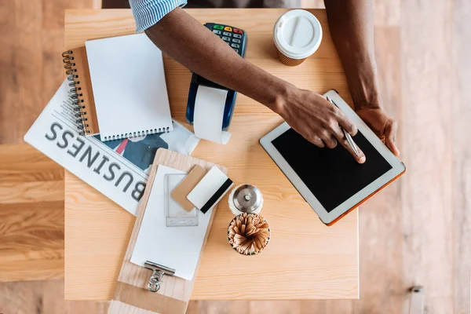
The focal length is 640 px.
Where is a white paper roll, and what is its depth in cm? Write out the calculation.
Pixel: (210, 115)
Opposite edges: (206, 86), (213, 141)
Span in pixels = √((213 − 206)² + (141 − 86)²) = 55 px
Physical span ≈ 10.9 cm
Distance from the camera = focal length × physical span / span in pixels = 640 × 10.9 / 55 = 126.8 cm
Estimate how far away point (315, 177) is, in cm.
129.5
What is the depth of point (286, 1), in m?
1.570
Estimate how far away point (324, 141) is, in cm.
125.4
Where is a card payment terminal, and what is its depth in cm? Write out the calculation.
Pixel: (198, 80)
Opposite edges: (191, 124), (231, 27)
Span in pixels = √((231 − 191)² + (124 − 27)²) = 105 px
Physical span ≈ 21.4 cm
Distance from the camera = focal length × physical span / span in pixels = 640 × 21.4 / 105 = 130.4 cm
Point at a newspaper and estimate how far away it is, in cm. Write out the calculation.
Pixel: (101, 156)
Opposite edges: (31, 128), (189, 153)
Span in pixels = √((189 − 31)² + (153 − 128)²) = 160 px
Physical span ≈ 33.8 cm
Distance from the camera = focal length × physical span / span in pixels = 640 × 33.8 / 160 = 135.2 cm
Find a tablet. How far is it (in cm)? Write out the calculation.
Pixel: (334, 167)
Opposite edges: (261, 145), (398, 177)
Span in pixels = √((398 − 261)² + (177 − 145)²) = 141 px
Physical span ≈ 28.3 cm
Distance from the camera = focal length × physical span / span in pixels = 640 × 28.3 / 141 = 128.5 cm
